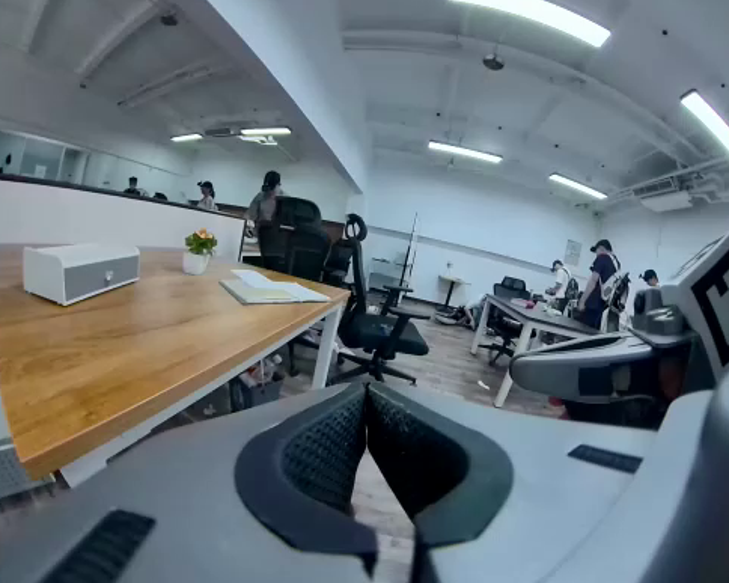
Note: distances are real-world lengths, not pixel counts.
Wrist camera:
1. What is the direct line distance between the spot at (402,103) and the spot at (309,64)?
2.07 meters
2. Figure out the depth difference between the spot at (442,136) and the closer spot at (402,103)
0.59 meters
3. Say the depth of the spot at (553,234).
4.29 meters
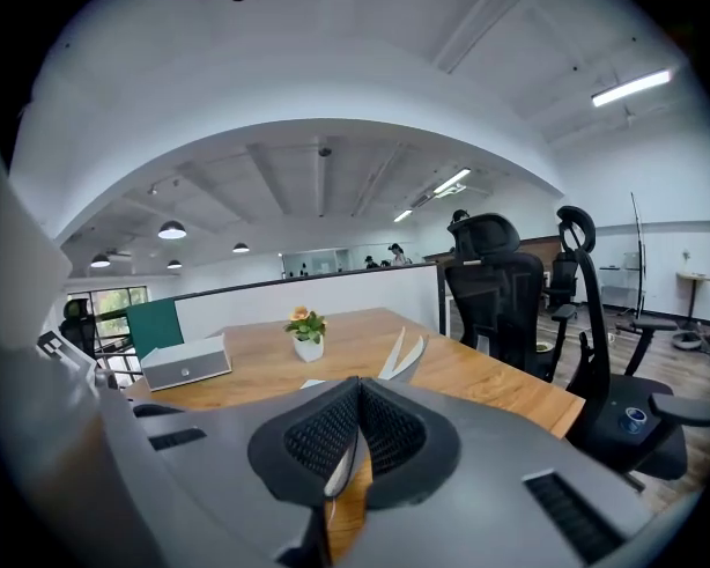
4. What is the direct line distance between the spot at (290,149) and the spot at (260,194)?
1.88 meters
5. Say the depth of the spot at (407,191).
4.85 meters
